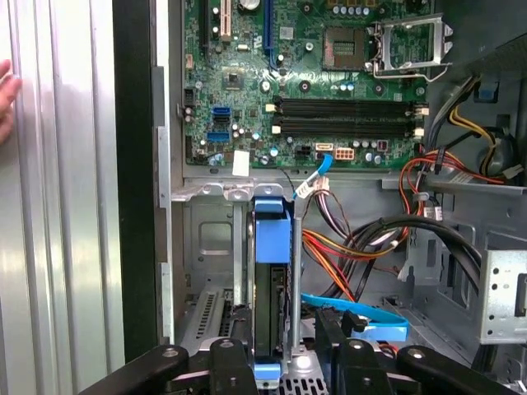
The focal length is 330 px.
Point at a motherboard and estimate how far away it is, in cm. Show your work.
Position in the image: (282, 88)
Endpoints: (184, 84), (426, 84)
Span in the image = 426 - 184 = 242 px
Real span ~ 24.5 cm
Distance from the camera = focal length * real span / span in the image = 330 * 24.5 / 242 = 33.4 cm
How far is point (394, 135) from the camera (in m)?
0.331
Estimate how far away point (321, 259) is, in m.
0.291
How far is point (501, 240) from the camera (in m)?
0.229
